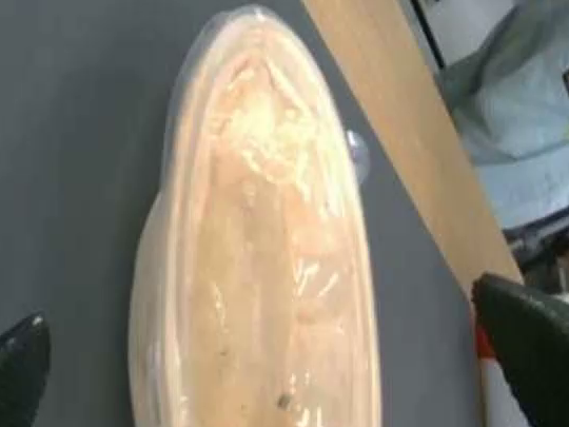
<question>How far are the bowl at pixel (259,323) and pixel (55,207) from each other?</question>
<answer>around 113 millimeters</answer>
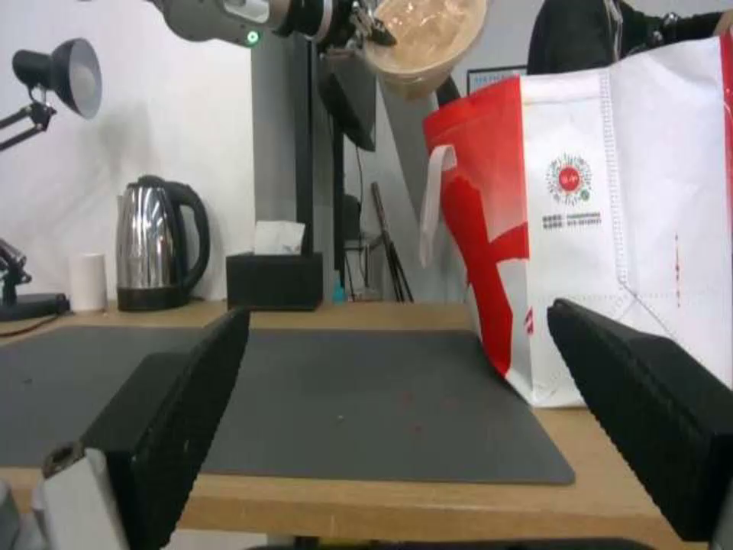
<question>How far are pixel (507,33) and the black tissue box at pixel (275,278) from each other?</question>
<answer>around 2790 millimeters</answer>
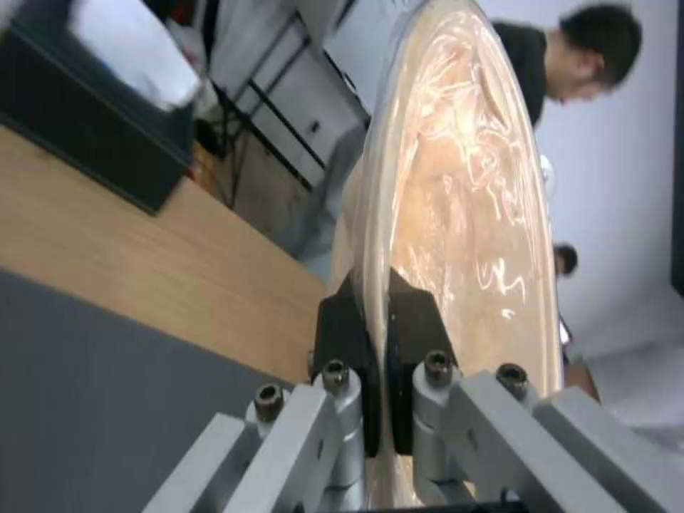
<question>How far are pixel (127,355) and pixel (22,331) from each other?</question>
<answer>around 87 millimeters</answer>
